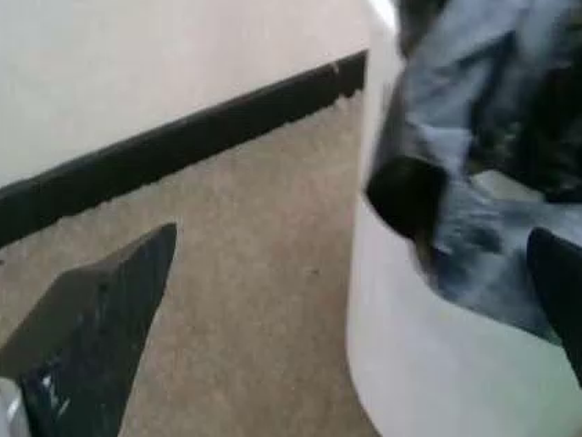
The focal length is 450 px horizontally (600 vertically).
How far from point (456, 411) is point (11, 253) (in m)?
0.445

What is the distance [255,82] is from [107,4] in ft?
0.642

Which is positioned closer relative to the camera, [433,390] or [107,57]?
[433,390]

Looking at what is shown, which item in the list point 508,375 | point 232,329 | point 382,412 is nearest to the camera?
point 508,375

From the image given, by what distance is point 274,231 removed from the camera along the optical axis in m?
0.513

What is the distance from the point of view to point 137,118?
511mm

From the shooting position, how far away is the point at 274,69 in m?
0.593

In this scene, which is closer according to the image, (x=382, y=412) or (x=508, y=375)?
(x=508, y=375)

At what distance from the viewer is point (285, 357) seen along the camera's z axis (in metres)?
0.420

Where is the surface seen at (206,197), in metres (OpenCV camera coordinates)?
(-0.099, -0.019, 0.538)

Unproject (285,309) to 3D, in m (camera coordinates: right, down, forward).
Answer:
(-0.004, 0.069, 0.452)

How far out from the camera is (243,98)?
0.582m

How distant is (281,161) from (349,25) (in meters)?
0.182

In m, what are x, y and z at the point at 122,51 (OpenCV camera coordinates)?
(-0.170, -0.127, 0.467)

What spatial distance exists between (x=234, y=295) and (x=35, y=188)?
0.223 m

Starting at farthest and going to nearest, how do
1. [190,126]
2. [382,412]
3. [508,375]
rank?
1. [190,126]
2. [382,412]
3. [508,375]

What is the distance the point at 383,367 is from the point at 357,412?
8.2 centimetres

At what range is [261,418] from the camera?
38.5 cm

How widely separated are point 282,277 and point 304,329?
5.6 centimetres

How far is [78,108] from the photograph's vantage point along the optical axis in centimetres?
46.7

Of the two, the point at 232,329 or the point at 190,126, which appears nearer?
the point at 232,329

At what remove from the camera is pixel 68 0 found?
1.371 ft

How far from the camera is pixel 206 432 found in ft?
1.236
